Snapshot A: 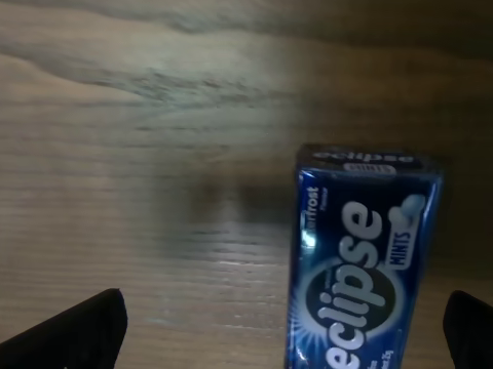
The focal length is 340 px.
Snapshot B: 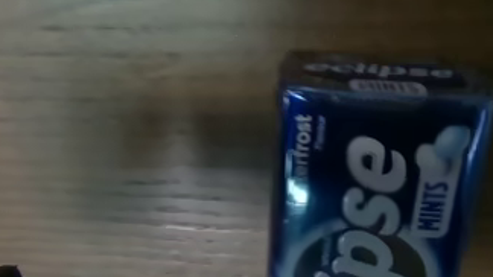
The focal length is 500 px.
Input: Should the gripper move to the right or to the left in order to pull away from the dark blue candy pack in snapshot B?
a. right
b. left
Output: b. left
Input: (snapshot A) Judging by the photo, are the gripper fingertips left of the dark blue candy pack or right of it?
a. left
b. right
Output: a. left
